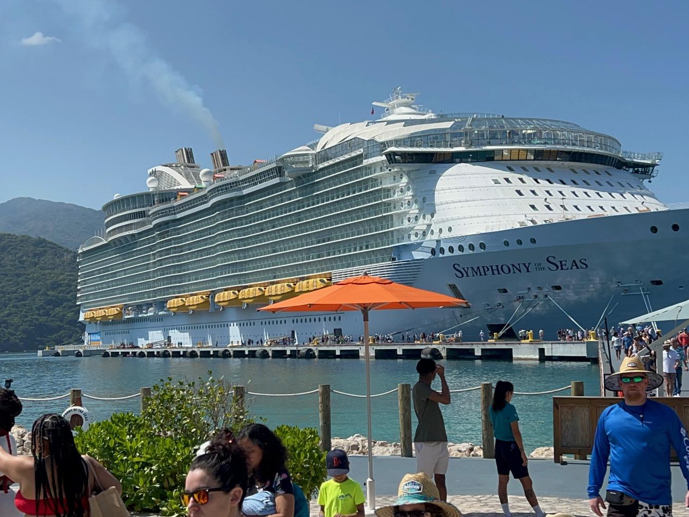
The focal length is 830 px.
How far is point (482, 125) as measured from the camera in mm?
42451

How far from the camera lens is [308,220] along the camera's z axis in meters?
50.8

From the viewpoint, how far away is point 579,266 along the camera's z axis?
33304mm

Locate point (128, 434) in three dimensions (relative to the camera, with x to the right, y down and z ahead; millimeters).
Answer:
(-1994, 1624, 7678)

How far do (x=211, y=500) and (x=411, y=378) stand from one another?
26.1m

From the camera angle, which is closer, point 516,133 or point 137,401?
point 137,401

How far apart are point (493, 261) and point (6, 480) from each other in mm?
32360

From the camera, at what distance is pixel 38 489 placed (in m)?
3.52

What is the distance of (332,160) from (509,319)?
16585 mm

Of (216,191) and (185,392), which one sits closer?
(185,392)

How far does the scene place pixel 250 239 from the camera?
5696cm

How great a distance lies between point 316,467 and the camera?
6.97 meters

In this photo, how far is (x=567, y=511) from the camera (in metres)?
6.93

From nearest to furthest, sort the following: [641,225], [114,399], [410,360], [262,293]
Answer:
[114,399] → [641,225] → [410,360] → [262,293]

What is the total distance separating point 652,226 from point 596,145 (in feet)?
34.8

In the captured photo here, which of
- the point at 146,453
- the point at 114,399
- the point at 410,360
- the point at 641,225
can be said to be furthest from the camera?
the point at 410,360

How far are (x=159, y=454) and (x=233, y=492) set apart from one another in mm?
4377

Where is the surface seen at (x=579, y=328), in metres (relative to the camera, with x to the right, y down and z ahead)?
(10.07, 2.99, 35.32)

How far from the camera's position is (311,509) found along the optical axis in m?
7.44

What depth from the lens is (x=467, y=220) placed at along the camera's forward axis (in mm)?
37419

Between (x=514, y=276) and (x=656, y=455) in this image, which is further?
(x=514, y=276)

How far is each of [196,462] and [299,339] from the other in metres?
47.2

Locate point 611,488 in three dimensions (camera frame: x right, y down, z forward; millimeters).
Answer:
(1450, 1249, 4466)
